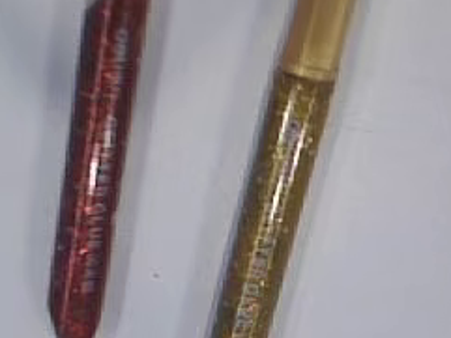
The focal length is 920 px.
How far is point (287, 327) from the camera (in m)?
0.237
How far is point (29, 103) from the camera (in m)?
0.224
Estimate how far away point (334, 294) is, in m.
0.233
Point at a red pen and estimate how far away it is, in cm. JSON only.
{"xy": [101, 210], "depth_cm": 22.0}
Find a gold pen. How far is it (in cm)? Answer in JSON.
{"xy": [281, 183], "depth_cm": 21.1}
